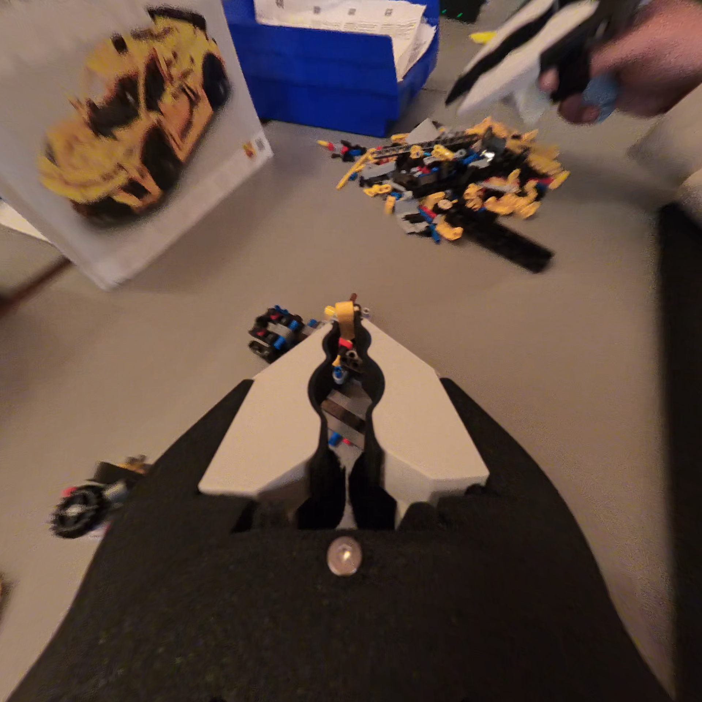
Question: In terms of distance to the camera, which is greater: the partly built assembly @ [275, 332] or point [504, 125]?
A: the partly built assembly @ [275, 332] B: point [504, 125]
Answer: B: point [504, 125]

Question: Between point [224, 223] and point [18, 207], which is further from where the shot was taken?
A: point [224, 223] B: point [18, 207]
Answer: A: point [224, 223]

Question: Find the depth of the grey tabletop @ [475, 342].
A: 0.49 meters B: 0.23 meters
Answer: B: 0.23 meters

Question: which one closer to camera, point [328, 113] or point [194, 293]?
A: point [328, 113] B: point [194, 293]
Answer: B: point [194, 293]

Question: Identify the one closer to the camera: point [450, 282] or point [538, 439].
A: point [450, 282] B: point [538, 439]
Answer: B: point [538, 439]

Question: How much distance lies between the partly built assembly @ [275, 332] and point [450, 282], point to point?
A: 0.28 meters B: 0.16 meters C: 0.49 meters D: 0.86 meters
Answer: B: 0.16 meters

